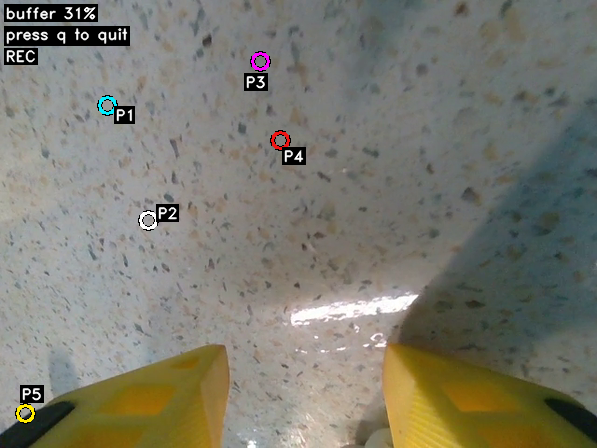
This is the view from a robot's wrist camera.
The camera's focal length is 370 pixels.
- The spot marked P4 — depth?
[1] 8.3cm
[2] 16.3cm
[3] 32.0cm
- [1] 8.3cm
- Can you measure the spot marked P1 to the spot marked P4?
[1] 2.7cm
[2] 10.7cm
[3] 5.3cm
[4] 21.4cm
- [3] 5.3cm
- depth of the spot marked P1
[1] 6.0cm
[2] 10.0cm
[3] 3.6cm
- [2] 10.0cm
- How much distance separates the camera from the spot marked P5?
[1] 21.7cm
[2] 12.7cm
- [1] 21.7cm
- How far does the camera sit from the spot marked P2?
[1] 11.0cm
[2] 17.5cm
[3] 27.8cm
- [1] 11.0cm
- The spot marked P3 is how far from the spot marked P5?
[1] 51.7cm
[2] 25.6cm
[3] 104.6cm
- [2] 25.6cm
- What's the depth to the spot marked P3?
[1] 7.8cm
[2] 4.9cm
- [1] 7.8cm
